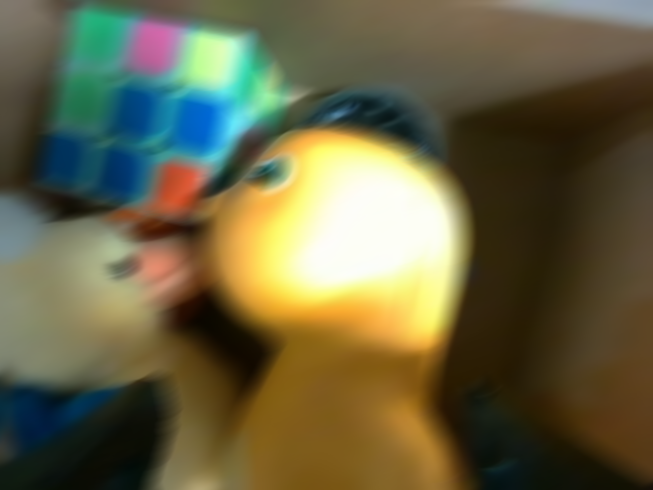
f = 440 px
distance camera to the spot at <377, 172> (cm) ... 10.5
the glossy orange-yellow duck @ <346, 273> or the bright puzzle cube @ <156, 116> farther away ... bright puzzle cube
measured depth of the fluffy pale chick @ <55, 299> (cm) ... 11.6
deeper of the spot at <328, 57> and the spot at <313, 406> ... spot at <328, 57>
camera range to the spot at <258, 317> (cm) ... 10.7
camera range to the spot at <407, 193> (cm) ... 10.5
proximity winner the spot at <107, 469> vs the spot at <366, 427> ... spot at <107, 469>
